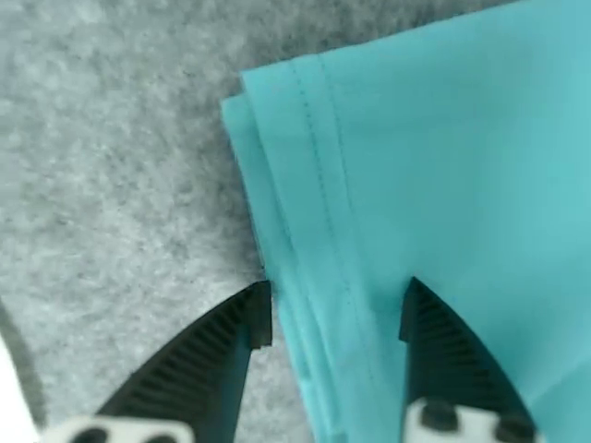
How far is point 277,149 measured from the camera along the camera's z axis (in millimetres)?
104

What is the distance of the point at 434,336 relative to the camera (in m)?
0.099

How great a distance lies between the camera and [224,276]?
124 mm

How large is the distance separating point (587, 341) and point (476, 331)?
3.5 centimetres

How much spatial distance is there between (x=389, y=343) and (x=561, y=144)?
0.072 metres

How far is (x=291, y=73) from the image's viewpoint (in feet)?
0.335

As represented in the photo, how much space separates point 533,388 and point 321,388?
0.065 metres

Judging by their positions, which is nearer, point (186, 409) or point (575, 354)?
point (186, 409)

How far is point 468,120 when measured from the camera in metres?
0.105

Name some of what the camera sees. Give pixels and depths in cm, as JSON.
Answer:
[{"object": "teal shirt", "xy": [434, 166], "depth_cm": 10.8}]

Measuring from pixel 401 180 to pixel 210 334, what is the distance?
0.062 metres

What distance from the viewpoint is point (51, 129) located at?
4.29 inches

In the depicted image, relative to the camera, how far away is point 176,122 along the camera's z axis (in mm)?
109

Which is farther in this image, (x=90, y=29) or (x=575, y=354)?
(x=575, y=354)

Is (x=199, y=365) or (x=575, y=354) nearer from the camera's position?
(x=199, y=365)

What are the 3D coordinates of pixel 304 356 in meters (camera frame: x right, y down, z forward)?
(0.003, 0.042, 0.129)

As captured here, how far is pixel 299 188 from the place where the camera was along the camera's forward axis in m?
0.107

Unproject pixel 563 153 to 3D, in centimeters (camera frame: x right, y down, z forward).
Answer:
(7.2, -1.8, 11.2)
